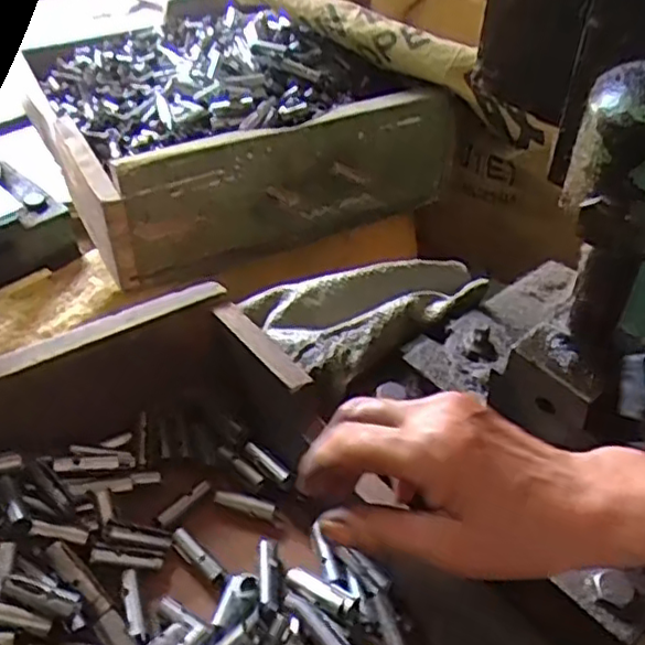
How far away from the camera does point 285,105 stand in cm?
62.8

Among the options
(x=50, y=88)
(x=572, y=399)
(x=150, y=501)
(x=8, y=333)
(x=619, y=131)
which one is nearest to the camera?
(x=619, y=131)

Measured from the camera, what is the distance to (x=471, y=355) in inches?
17.53

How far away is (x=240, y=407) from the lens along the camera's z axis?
434 mm

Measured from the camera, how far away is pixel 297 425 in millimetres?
404

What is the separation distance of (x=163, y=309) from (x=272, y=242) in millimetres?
219

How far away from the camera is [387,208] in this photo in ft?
2.263

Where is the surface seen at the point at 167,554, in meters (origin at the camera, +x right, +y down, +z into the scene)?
(-0.086, 0.128, 0.387)

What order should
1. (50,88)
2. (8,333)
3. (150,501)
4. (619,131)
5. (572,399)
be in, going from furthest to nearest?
(50,88) > (8,333) > (150,501) > (572,399) > (619,131)

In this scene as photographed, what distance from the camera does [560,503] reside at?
287mm

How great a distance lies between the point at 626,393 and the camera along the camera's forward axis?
0.307 m

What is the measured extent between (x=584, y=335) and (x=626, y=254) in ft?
0.230

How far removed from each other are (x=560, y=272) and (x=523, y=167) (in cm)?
15.4

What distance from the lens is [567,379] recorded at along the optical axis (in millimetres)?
362

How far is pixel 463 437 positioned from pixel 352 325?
0.641 ft

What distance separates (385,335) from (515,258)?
34.9cm

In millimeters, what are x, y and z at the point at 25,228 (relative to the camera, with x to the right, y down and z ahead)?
(-258, -82, 609)

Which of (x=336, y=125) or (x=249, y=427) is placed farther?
(x=336, y=125)

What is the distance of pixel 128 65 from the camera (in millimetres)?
812

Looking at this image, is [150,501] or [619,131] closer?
[619,131]

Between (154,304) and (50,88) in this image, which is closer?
(154,304)

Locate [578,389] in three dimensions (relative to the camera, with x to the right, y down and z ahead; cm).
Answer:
(13.1, 3.5, 35.9)

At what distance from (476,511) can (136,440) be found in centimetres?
23.9
